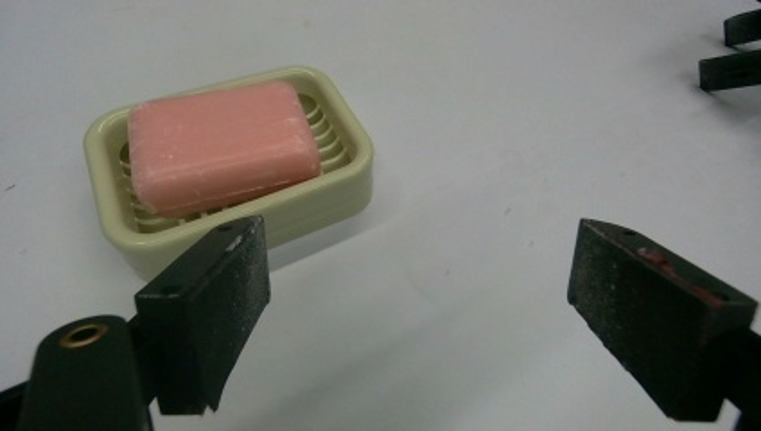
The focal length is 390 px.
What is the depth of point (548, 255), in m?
0.207
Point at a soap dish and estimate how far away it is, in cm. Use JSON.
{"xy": [151, 237], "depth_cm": 15.4}
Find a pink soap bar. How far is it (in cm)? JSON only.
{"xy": [223, 148], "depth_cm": 16.5}
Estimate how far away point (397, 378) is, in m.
0.167
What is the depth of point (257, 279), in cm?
8.9
